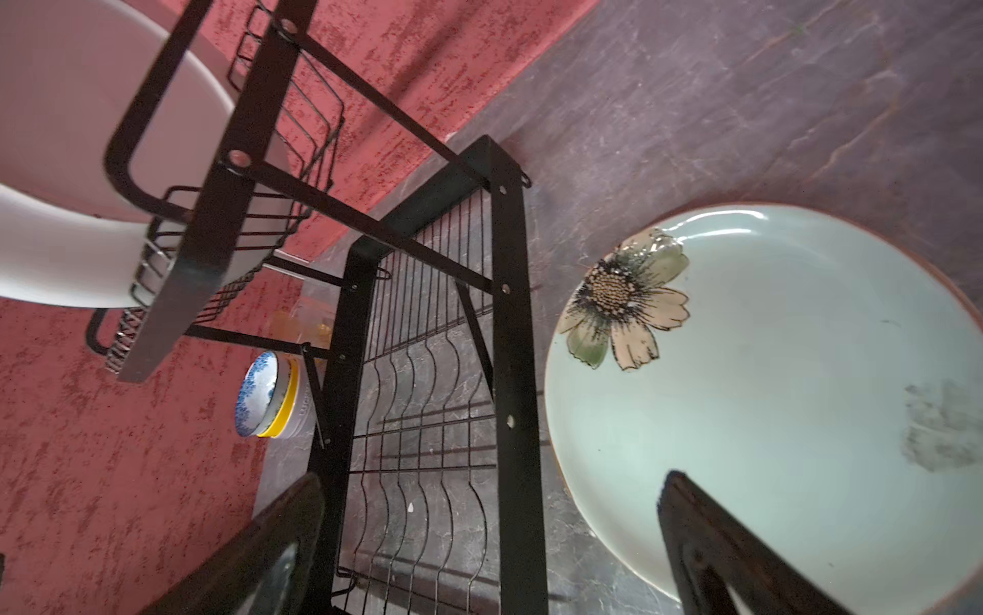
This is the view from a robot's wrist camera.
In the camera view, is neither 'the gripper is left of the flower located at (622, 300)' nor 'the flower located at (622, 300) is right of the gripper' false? Yes
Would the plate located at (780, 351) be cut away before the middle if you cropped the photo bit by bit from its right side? Yes
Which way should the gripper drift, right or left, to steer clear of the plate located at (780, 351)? Left
